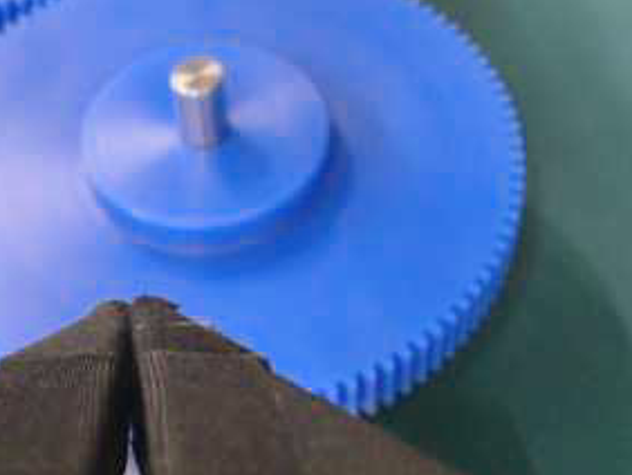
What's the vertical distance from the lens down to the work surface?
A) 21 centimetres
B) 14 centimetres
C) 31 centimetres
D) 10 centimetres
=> C
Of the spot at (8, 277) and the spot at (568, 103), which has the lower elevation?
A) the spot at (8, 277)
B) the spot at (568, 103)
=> B
